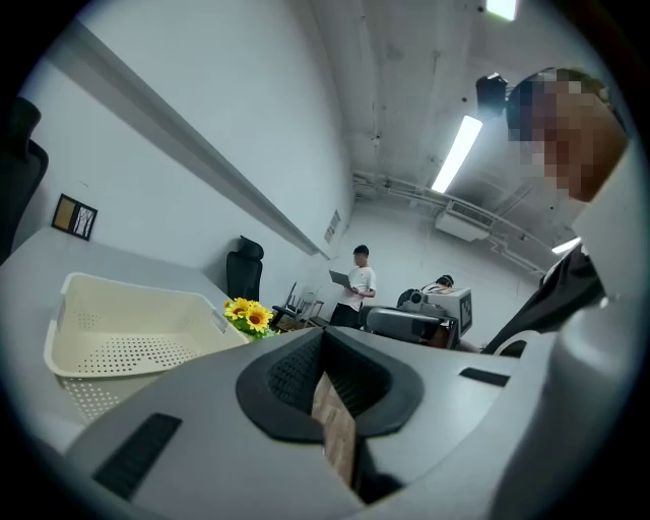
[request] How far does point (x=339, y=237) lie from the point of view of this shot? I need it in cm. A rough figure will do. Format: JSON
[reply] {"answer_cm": 314}
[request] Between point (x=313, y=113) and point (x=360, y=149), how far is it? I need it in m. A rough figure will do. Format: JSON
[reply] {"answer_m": 1.14}
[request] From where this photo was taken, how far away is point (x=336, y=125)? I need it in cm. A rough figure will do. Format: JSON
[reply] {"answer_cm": 153}
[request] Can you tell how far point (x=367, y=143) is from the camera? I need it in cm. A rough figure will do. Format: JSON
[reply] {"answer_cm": 186}
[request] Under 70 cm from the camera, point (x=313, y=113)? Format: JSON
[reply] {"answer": false}
